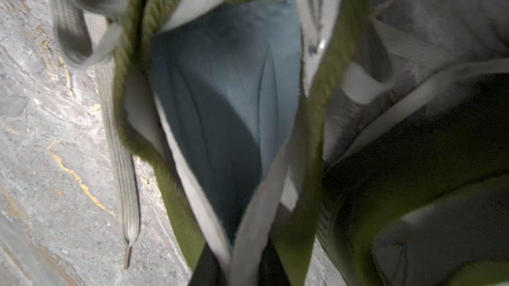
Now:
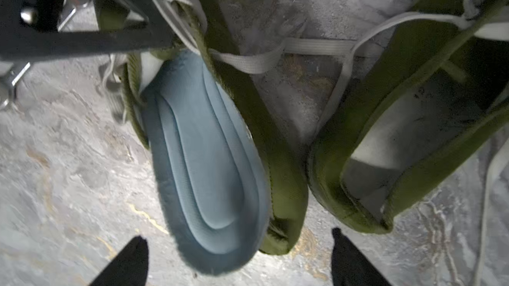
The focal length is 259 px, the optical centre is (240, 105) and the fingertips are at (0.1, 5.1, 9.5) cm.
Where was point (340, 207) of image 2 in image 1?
out of view
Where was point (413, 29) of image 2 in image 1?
out of view
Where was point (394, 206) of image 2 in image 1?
out of view
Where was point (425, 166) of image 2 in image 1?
[492, 271]
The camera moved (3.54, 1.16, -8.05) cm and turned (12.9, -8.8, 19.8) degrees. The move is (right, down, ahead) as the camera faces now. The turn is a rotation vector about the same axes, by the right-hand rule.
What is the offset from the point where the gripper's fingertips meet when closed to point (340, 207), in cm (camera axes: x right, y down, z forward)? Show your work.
Same point in image 1: out of view, so can't triangulate
Estimated depth ≈ 17.0 cm
Right of the camera ≈ 6.6 cm
Down from the camera ≈ 6.3 cm
Offset = (right, down, depth) − fingertips = (6.6, 6.3, 17.0) − (0.1, 5.1, 9.5) = (6.5, 1.2, 7.5) cm
Between the fingers? no
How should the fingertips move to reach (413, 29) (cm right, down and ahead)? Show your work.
Same point in image 1: out of view, so can't triangulate
Estimated depth ≈ 16.4 cm
Right of the camera ≈ 11.0 cm
Down from the camera ≈ -4.5 cm
Offset = (right, down, depth) − fingertips = (11.0, -4.5, 16.4) − (0.1, 5.1, 9.5) = (10.9, -9.6, 6.9) cm
Between the fingers? no
